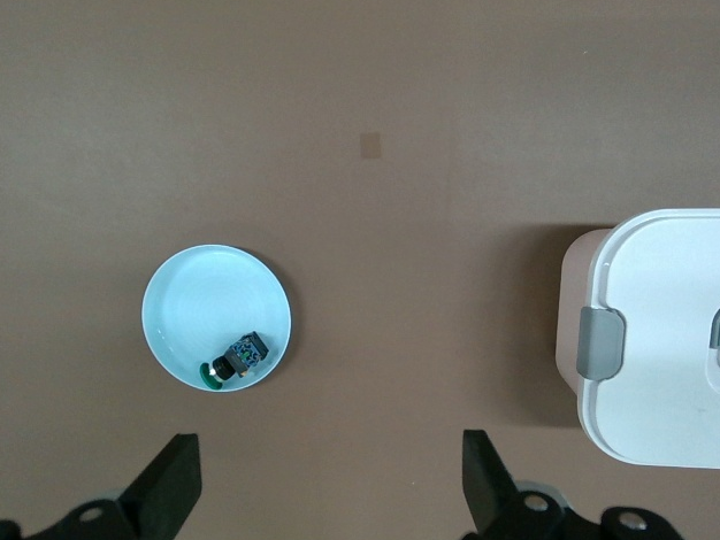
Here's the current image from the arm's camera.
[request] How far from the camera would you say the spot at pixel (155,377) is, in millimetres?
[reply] 581 mm
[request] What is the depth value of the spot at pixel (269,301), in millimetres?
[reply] 556 mm
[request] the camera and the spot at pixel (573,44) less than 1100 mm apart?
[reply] yes
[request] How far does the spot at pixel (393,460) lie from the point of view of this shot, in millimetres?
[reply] 580 mm
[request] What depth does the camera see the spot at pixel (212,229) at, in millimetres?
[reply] 552 mm
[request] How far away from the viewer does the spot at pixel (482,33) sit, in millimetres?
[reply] 509 mm
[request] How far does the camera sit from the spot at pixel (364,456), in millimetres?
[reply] 581 mm
